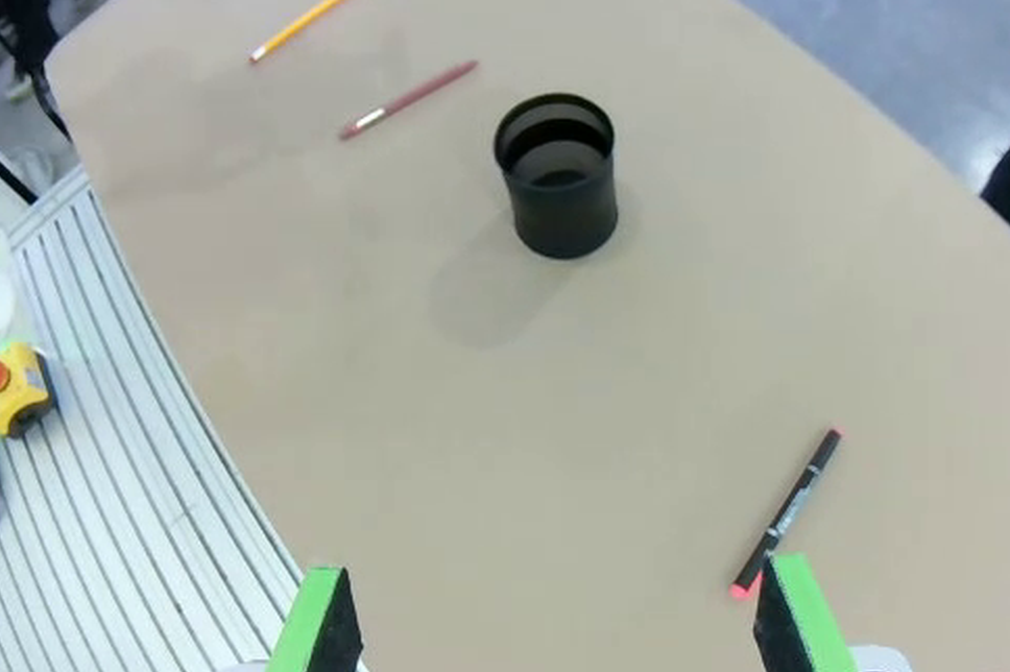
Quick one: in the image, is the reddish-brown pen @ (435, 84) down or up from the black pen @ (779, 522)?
up
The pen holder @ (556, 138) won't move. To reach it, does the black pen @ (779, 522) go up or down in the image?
up
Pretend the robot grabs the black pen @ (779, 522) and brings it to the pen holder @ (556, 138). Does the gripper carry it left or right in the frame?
left
